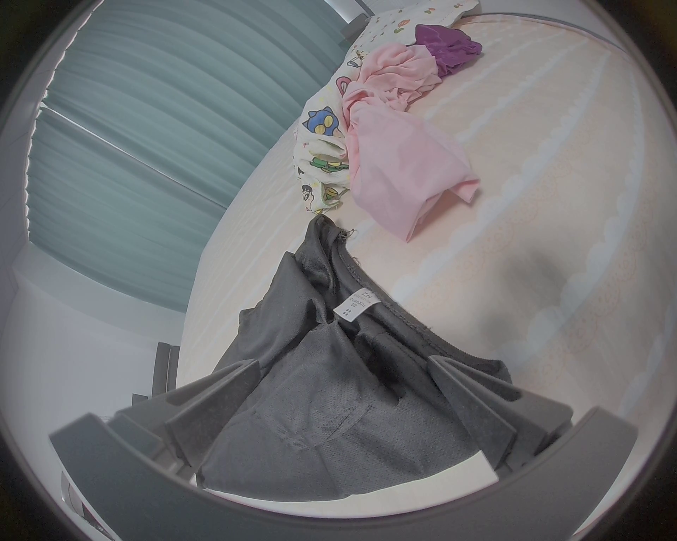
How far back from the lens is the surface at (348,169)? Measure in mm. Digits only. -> 194
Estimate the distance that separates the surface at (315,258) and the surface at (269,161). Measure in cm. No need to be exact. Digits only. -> 78
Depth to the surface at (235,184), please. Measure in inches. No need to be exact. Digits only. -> 49
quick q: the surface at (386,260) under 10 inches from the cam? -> yes
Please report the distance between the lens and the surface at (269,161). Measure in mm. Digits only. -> 713
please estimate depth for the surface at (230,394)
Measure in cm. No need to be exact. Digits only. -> 6
